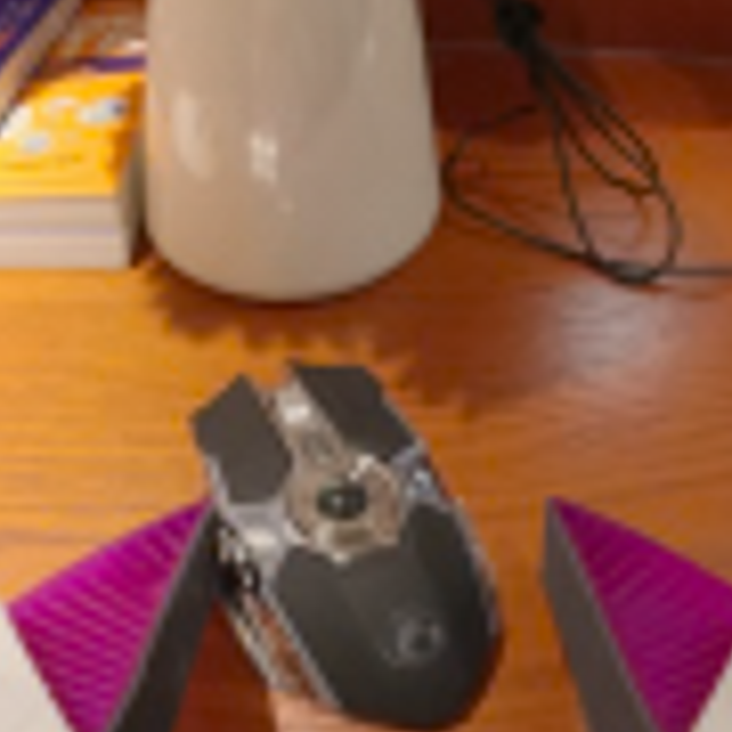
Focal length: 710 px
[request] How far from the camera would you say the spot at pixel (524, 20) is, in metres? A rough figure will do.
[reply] About 0.25 m
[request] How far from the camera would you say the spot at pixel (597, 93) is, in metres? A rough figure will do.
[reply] About 0.40 m
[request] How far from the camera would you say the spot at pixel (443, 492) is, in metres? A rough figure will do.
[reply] About 0.19 m
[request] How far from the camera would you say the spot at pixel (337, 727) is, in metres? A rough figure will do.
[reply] About 0.18 m
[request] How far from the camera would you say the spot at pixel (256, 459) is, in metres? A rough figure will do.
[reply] About 0.20 m
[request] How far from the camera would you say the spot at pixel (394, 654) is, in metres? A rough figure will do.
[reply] About 0.16 m
